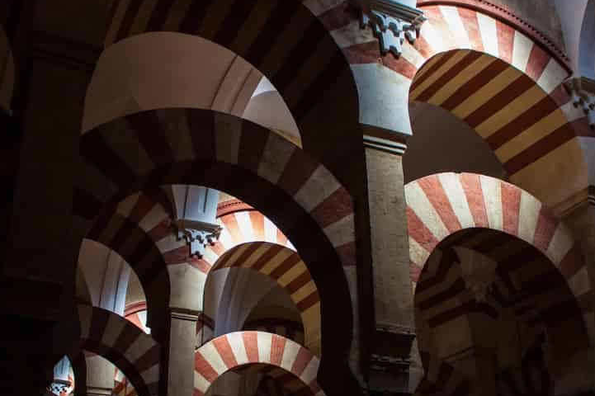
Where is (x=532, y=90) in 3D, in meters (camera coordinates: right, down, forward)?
(1.89, -0.87, 6.44)

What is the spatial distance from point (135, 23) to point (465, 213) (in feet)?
8.97

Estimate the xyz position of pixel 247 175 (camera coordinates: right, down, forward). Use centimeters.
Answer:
(-30, -14, 479)

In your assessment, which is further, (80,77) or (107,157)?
(107,157)

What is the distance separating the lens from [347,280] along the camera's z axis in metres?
4.74

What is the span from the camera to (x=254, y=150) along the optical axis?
15.7ft

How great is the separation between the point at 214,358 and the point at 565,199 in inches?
155

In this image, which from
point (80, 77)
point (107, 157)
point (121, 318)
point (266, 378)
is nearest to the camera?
point (80, 77)

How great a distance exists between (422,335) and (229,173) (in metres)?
5.49

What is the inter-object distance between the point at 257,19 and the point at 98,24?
89.6 inches

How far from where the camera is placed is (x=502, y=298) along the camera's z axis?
8.72 m

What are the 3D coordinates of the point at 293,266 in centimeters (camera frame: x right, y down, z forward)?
(-5, 78, 906)

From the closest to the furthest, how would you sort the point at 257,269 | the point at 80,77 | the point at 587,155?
the point at 80,77
the point at 587,155
the point at 257,269

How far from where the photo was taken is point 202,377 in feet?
26.7

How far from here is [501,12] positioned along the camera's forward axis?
21.1 feet

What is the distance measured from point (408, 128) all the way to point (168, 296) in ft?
10.3

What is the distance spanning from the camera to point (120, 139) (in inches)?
169

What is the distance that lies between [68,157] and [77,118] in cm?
19

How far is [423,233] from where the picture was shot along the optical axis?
5374mm

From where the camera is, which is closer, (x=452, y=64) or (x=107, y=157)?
(x=107, y=157)

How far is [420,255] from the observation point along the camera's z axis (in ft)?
17.3

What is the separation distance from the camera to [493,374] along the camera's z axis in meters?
8.11

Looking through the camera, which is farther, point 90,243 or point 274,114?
point 90,243
